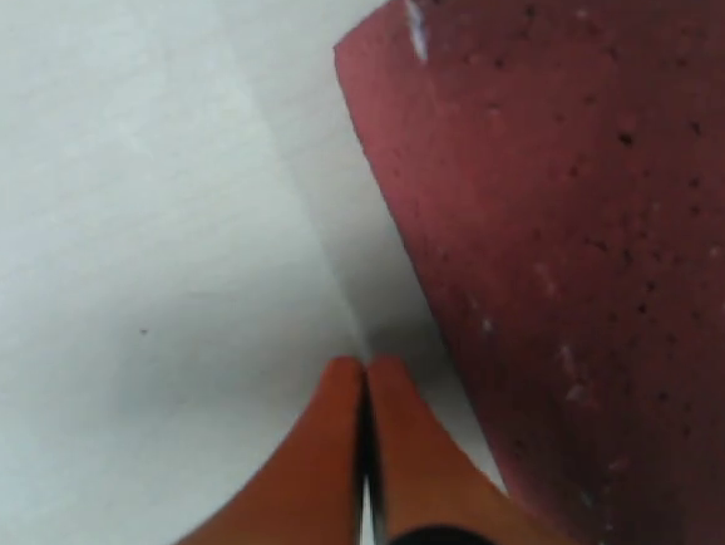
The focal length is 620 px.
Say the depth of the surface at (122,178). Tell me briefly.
It's roughly 11.7 cm from the lens.
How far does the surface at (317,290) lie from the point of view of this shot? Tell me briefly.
Estimated at 13.1 cm.
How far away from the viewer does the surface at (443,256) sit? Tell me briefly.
That's 10.9 cm.
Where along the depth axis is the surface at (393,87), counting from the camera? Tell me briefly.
9.4 cm or so.
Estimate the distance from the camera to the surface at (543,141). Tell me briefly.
8.4 cm, roughly.
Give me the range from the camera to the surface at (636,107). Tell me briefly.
Close to 8.6 cm.
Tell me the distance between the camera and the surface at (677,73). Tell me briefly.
Depth: 8.7 cm.
